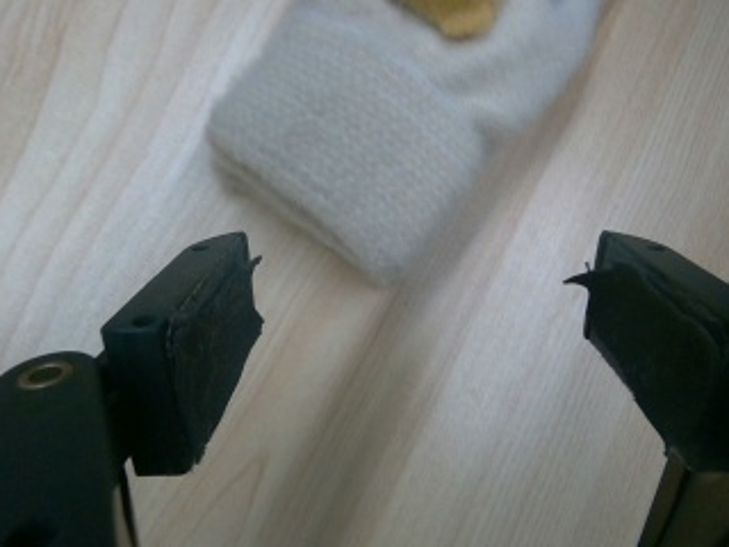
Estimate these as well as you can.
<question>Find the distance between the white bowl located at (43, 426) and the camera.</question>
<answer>Not in view.</answer>
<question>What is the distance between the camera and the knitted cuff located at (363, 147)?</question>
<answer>5.5 inches.</answer>
